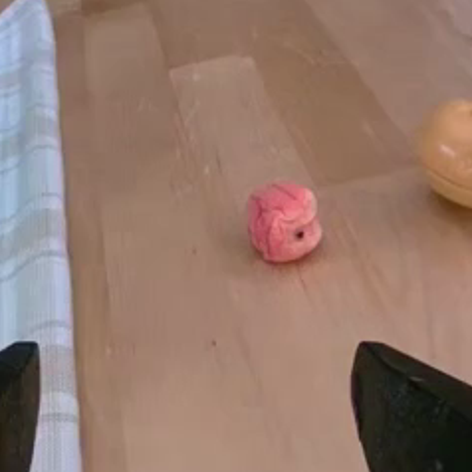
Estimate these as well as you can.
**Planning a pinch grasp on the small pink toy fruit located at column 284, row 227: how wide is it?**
2.6 centimeters

